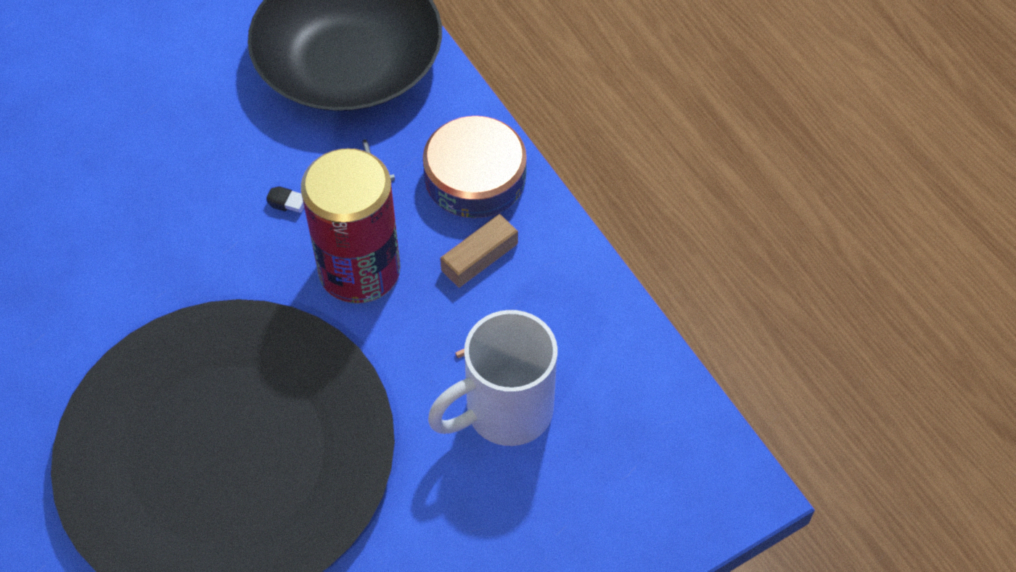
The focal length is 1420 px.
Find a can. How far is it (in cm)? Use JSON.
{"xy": [474, 166], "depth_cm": 115.5}
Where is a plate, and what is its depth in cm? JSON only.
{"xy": [223, 444], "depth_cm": 105.8}
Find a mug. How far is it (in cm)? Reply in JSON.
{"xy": [506, 364], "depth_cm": 108.4}
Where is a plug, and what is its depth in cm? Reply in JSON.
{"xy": [284, 199], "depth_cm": 116.4}
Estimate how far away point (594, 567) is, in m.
1.012
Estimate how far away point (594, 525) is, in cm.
102.9
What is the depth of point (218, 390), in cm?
108.1
